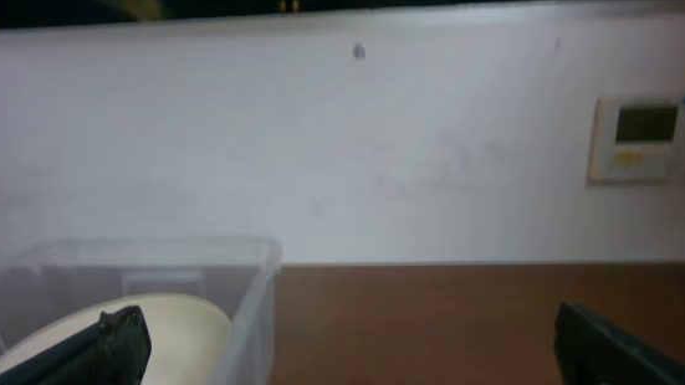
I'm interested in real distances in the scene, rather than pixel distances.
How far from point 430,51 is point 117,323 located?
1.820 ft

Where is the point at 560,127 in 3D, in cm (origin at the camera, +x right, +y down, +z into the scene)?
(31.3, -9.4, 57.4)

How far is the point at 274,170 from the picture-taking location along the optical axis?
0.630 metres

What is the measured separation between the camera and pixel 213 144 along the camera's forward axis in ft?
2.042

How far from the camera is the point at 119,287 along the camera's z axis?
18.01 inches

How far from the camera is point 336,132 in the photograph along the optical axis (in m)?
0.608

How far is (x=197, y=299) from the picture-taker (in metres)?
0.430

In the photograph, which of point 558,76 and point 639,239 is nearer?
point 558,76

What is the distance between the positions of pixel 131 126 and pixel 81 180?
0.421 feet

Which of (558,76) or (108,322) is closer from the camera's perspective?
(108,322)

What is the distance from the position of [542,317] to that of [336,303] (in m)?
0.263

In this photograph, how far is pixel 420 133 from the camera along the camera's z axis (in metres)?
0.597

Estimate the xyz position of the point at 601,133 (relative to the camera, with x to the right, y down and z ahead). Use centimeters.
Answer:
(36.4, -8.3, 56.1)

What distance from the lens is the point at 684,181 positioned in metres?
0.582

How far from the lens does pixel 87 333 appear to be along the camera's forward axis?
7.9 centimetres

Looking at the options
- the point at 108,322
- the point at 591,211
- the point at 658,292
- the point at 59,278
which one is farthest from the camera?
the point at 591,211

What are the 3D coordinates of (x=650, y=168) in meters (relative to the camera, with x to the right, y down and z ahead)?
(0.442, -0.035, 0.572)

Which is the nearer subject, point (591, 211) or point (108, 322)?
point (108, 322)

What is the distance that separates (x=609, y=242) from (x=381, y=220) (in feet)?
1.159

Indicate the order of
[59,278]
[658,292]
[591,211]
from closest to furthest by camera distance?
[59,278] → [658,292] → [591,211]

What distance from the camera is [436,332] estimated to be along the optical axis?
0.487 metres

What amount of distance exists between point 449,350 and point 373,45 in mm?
409

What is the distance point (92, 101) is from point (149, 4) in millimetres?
172
